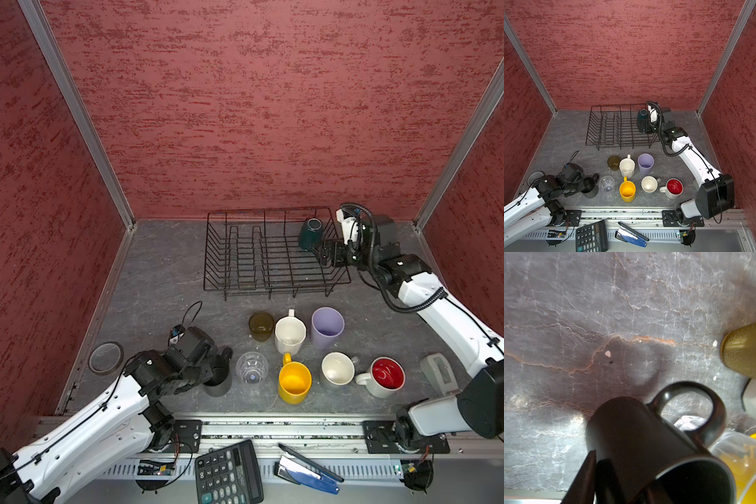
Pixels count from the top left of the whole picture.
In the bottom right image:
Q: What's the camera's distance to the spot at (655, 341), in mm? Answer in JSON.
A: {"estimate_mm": 162}
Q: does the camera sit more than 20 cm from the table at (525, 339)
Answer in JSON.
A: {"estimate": false}
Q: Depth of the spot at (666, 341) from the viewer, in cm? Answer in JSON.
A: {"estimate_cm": 16.8}
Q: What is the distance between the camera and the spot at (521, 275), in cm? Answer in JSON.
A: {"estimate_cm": 10.6}
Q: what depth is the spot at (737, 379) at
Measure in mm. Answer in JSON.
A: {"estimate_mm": 225}
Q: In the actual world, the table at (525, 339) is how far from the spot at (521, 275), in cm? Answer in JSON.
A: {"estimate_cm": 4.7}
